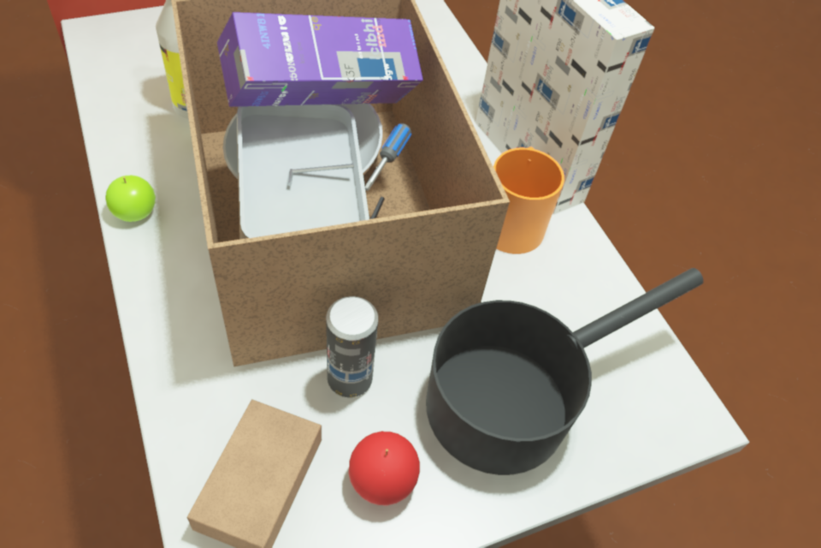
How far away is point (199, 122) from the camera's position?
105.5 cm

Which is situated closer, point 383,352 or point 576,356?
point 576,356

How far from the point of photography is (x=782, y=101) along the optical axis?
225.6 cm

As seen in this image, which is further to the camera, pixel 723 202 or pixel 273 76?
pixel 723 202

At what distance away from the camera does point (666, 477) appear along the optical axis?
2.720 feet

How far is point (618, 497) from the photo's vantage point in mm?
814

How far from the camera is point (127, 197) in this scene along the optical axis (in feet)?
3.036

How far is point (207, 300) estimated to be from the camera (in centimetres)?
90.4

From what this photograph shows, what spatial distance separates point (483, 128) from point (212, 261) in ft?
1.858

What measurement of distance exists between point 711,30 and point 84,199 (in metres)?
2.027

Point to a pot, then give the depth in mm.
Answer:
(520, 378), 871 mm

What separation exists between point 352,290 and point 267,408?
155 millimetres

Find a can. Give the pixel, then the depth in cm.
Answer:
(351, 346), 74.6 cm

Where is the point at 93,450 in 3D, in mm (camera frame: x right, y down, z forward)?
(-613, 342, 1417)

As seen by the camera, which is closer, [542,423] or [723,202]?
[542,423]

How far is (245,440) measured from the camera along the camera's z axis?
75.7 centimetres

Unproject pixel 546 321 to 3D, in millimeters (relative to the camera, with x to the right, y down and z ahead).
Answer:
(153, 54, 828)

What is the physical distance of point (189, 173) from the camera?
3.371ft

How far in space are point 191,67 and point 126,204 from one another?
8.10 inches
